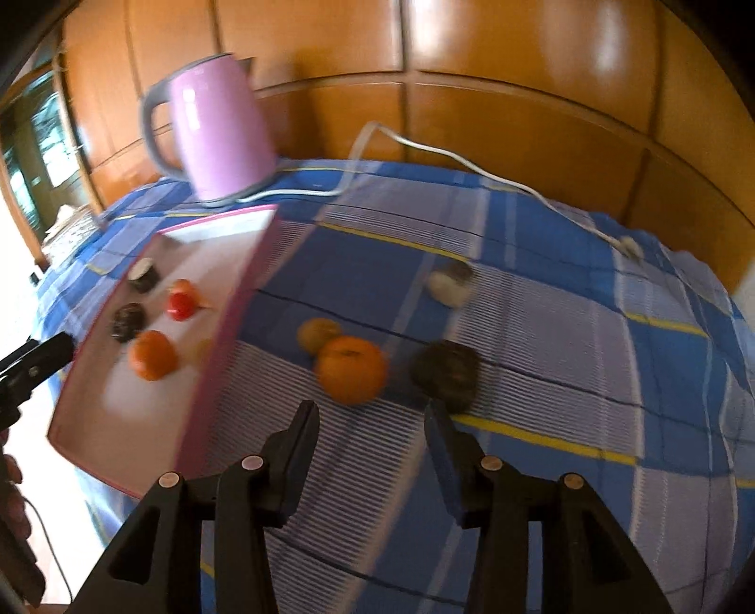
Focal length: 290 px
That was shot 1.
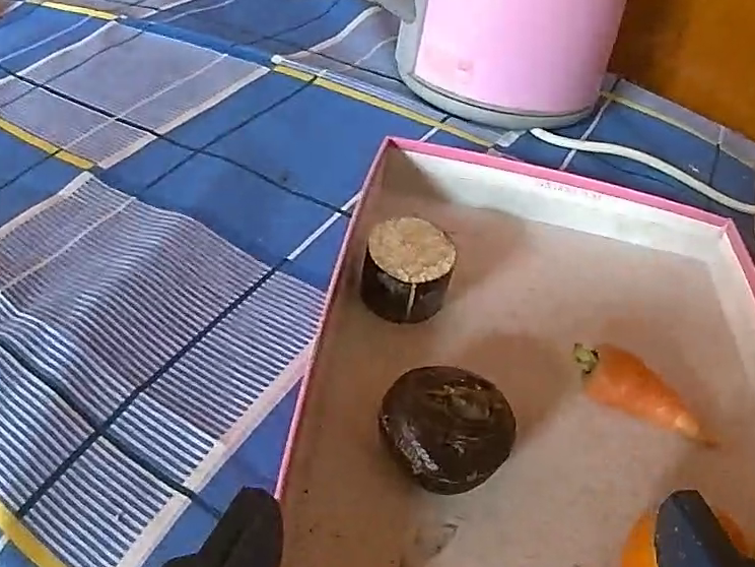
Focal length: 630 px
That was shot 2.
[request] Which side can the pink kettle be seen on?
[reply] right
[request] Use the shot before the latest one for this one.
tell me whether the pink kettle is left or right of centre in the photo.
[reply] left
